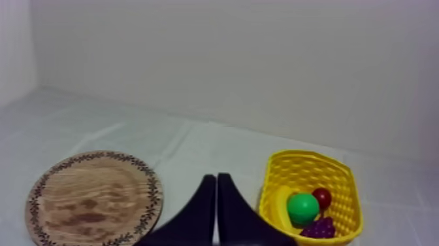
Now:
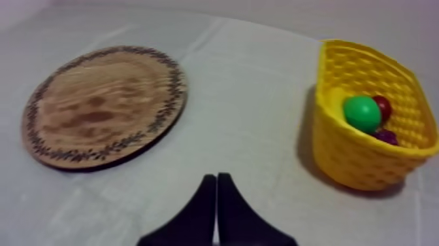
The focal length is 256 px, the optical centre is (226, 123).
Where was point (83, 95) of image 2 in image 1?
[77, 197]
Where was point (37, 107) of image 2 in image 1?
[38, 203]
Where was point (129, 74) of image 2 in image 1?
[114, 179]
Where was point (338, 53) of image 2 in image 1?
[284, 160]
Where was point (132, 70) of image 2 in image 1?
[116, 176]
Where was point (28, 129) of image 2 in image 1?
[33, 224]
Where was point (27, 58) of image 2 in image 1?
[19, 150]
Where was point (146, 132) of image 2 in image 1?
[134, 233]
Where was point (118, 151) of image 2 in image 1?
out of view
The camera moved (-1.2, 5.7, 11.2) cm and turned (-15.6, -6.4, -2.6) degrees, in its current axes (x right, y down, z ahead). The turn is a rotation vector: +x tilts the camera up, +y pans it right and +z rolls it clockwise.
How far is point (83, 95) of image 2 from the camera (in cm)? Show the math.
Same point in image 1: (77, 197)
Lens distortion: too large to triangulate
Depth ≈ 38.8 cm
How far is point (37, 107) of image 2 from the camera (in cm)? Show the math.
Same point in image 1: (38, 203)
Lens distortion: too large to triangulate
Depth ≈ 35.6 cm
